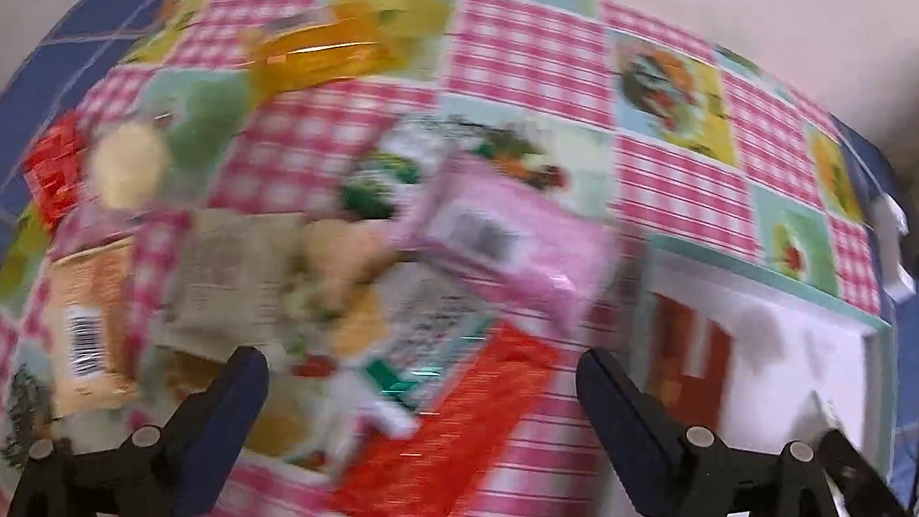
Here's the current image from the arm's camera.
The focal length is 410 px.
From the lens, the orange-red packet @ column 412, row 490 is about 6 in away.
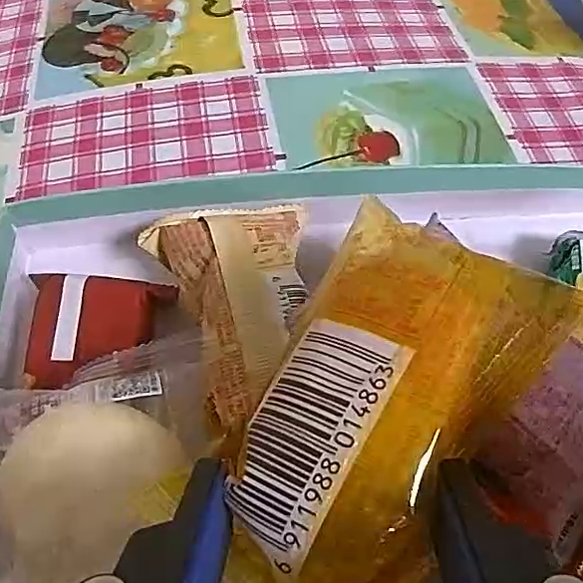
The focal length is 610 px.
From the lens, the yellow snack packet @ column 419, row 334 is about 5 in away.
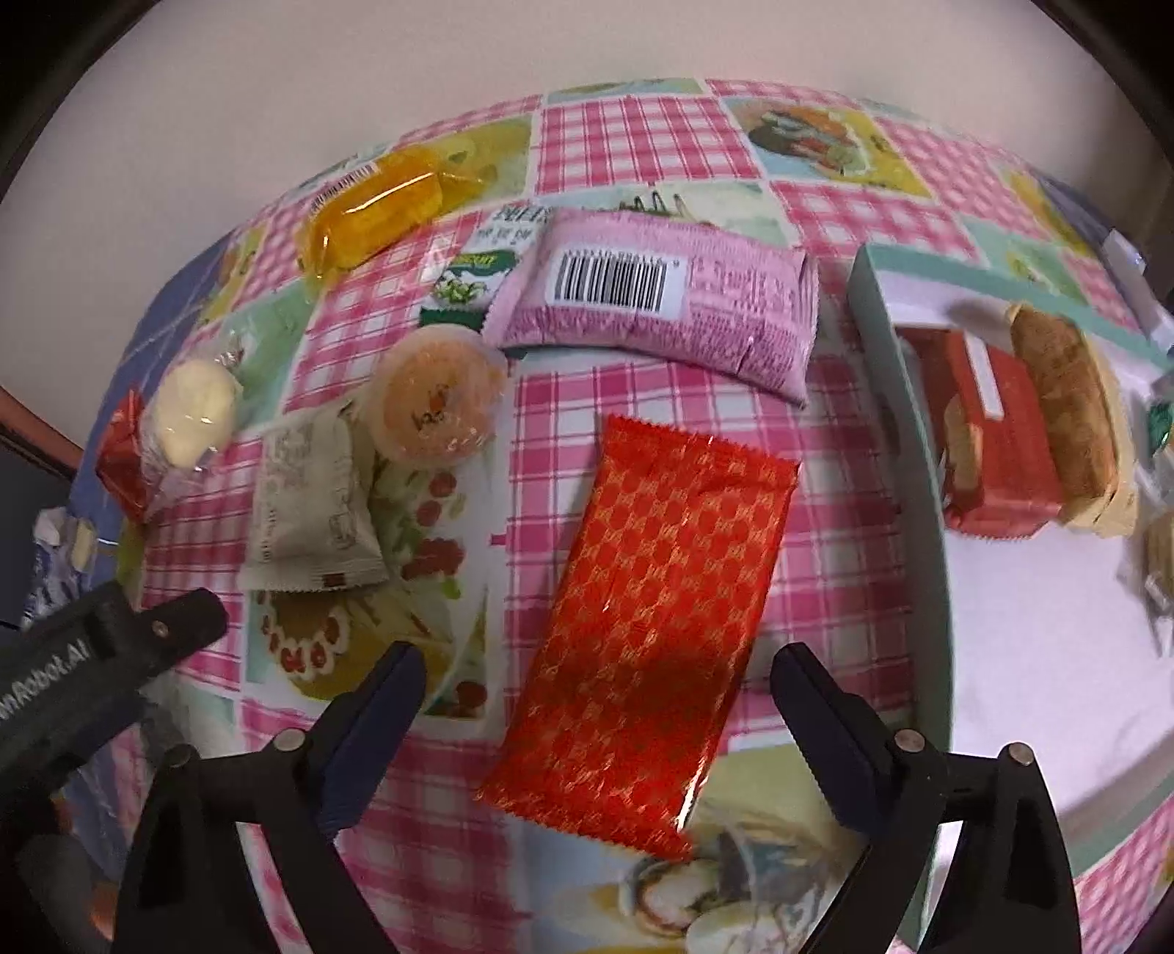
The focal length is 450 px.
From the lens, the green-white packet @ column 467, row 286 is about 6 in away.
